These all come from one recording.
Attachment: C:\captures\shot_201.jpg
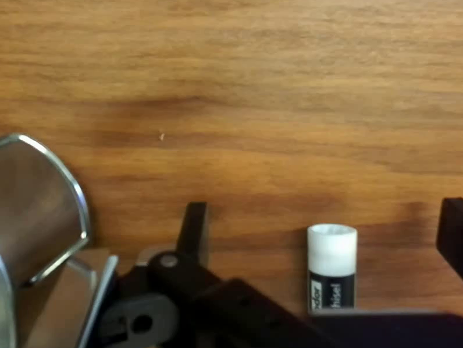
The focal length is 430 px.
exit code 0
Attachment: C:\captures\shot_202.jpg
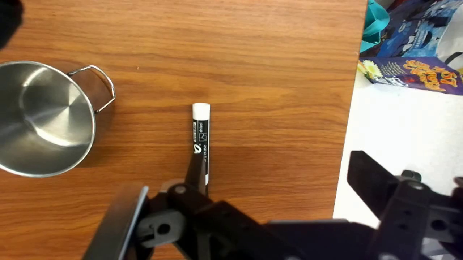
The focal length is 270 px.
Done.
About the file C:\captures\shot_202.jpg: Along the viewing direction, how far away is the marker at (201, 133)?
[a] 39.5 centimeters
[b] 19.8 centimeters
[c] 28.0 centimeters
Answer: c
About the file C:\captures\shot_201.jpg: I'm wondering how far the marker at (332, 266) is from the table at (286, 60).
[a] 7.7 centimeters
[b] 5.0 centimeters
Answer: a
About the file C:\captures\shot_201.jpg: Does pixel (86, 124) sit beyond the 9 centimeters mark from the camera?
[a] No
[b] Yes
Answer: b
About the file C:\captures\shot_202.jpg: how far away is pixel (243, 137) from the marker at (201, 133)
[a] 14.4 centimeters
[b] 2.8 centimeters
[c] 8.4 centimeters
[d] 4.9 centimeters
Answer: d
